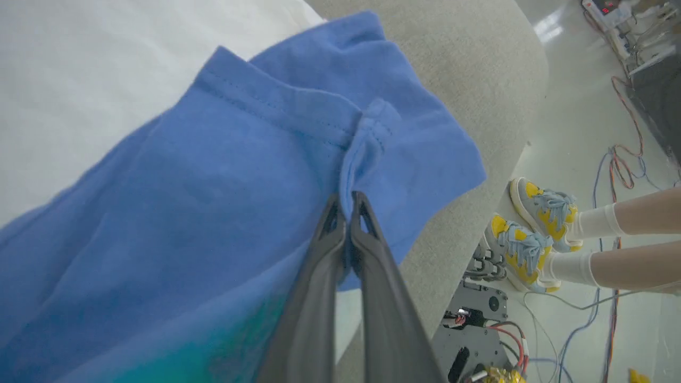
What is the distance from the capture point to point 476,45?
24.4 centimetres

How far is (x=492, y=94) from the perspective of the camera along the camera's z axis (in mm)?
238

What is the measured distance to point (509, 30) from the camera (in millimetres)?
279

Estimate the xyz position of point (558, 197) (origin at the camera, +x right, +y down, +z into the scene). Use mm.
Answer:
(962, 67, 1112)

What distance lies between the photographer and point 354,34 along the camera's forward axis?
0.162 metres

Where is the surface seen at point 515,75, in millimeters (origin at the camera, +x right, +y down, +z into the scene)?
(180, -108, 260)

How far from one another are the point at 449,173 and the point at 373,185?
5.9 centimetres

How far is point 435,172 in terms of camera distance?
0.521ft

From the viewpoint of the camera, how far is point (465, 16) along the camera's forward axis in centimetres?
24.8

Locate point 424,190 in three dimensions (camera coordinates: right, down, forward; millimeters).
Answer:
(50, 5, 154)

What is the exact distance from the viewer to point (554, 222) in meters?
1.154

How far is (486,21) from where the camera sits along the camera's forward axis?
261mm

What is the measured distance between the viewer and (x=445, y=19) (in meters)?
0.233
